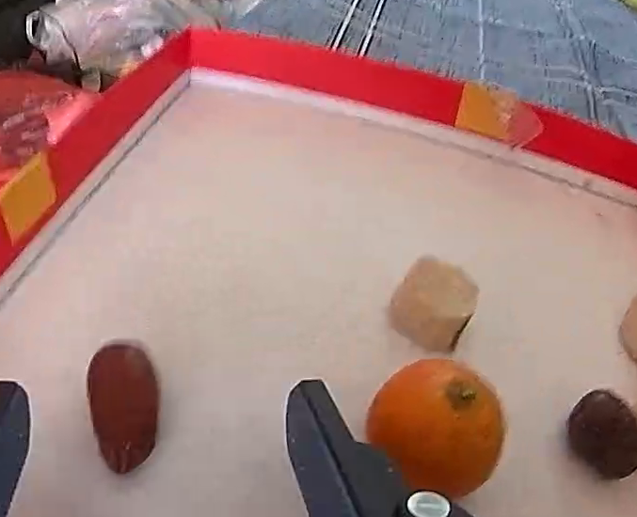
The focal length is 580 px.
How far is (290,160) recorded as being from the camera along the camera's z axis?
0.719 feet

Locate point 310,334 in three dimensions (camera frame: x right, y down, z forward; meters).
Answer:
(-0.002, 0.021, 0.162)

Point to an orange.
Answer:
(437, 427)

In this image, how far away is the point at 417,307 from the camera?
6.22 inches

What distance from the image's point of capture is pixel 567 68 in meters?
0.339

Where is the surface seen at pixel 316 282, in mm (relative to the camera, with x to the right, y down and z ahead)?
(0, 7, 176)

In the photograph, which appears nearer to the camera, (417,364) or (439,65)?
(417,364)

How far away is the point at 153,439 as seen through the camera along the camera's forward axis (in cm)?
12.3

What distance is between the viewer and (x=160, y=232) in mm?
180

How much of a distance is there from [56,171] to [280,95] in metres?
0.116

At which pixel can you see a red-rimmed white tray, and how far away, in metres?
(68, 195), 0.175 metres

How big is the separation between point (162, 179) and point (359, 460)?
139 mm

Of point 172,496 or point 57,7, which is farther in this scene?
point 57,7

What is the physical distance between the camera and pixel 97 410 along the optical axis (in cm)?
11.9

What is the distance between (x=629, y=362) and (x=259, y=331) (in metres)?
0.125

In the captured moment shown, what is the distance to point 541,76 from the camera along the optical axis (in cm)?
32.4

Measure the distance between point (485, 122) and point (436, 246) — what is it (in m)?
0.074

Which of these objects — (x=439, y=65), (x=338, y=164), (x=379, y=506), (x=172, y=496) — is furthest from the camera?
(x=439, y=65)

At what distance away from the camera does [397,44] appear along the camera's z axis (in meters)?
0.326

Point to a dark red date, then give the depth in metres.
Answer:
[124, 408], 0.120 metres
